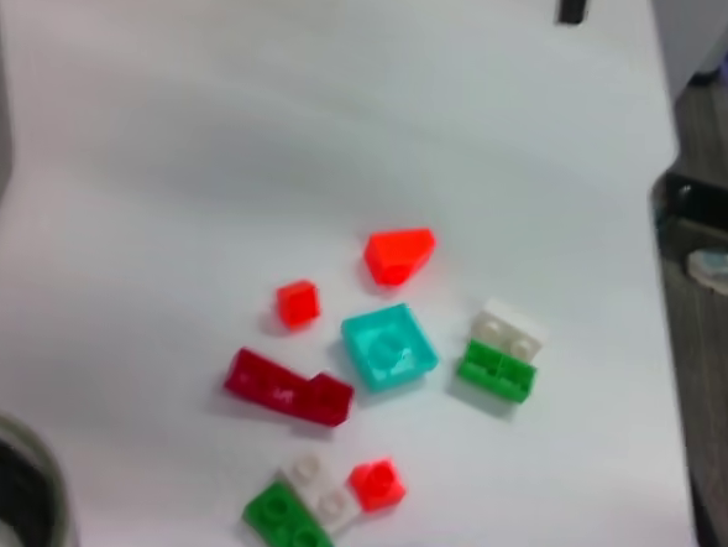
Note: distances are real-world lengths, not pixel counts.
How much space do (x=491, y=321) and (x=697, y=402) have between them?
108.2 centimetres

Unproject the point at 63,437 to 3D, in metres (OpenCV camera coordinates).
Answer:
(-0.107, 0.058, 0.270)

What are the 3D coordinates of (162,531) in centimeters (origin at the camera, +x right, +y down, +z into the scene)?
(-6.9, 8.8, 25.9)

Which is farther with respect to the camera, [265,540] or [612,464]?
[612,464]

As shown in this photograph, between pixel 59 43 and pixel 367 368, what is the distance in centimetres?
23.9

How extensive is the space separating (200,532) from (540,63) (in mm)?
366

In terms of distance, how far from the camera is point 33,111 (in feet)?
1.183

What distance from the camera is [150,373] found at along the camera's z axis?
0.293 metres

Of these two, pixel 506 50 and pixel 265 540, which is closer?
pixel 265 540

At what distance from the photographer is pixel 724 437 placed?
4.096ft

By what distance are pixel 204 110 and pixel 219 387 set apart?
16.1 centimetres

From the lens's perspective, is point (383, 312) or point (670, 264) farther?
point (670, 264)

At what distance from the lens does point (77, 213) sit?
331mm

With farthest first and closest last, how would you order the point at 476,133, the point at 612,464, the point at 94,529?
1. the point at 476,133
2. the point at 612,464
3. the point at 94,529

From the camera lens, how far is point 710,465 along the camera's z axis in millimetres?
1204

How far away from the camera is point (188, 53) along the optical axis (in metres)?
0.414

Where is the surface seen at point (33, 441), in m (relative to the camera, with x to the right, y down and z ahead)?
(-0.095, 0.049, 0.220)

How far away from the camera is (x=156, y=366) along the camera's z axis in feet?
0.969

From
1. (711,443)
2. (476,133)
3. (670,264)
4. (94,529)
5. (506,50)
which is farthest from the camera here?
(670,264)

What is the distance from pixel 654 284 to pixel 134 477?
27.1 cm

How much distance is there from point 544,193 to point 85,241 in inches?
9.38

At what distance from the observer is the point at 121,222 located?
0.334 metres

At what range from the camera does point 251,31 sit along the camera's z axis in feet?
1.440
